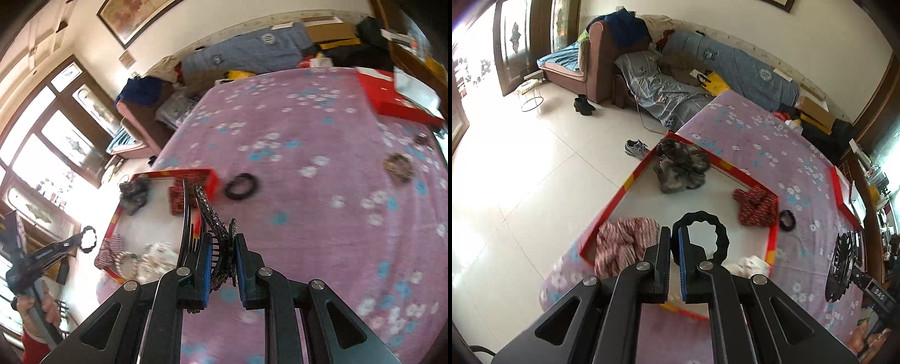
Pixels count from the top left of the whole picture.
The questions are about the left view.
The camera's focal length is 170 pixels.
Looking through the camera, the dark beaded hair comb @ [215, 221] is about 12 centimetres away.
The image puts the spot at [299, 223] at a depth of 22 centimetres.
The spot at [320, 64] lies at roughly 69 centimetres from the camera.
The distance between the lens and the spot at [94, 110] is 249 centimetres.
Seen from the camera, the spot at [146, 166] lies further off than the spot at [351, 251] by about 207 centimetres.
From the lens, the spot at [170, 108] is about 156 centimetres away.
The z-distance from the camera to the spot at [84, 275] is 168 centimetres.
